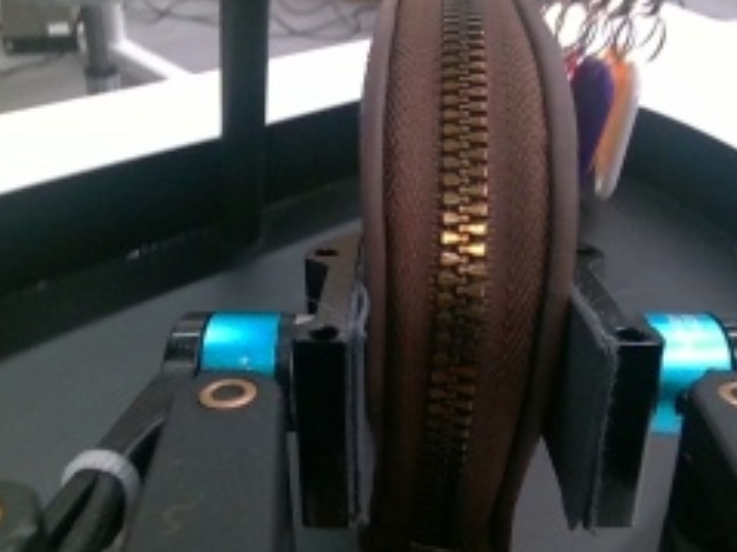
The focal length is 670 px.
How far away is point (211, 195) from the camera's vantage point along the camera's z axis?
0.195 m

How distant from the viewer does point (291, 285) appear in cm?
19.2

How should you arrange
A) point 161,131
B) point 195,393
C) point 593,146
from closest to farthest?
1. point 195,393
2. point 593,146
3. point 161,131

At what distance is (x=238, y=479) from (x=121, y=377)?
0.110 m

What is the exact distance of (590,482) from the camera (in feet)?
0.268

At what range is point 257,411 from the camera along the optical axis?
71 millimetres

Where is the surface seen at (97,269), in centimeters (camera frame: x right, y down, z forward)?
(-7.3, -0.2, 18.3)

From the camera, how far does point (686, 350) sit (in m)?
0.083

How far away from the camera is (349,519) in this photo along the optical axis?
8.7 cm

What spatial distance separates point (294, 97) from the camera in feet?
0.992

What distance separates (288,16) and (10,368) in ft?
7.151

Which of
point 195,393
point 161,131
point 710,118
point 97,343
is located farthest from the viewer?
point 710,118

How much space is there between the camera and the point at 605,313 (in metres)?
0.083

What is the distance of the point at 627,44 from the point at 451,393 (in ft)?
0.504

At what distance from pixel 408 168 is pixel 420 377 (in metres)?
0.027

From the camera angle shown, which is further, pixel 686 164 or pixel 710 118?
pixel 710 118

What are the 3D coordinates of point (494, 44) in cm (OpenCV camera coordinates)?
(1.7, -3.1, 8.8)

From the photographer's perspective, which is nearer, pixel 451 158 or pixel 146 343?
pixel 451 158

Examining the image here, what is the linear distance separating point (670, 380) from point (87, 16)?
1074 mm

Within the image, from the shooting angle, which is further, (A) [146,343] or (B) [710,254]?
(B) [710,254]

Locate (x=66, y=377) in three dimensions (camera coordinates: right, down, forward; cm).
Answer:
(-7.1, 2.4, 15.9)

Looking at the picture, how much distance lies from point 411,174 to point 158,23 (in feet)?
7.087

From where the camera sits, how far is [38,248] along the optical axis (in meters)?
0.171
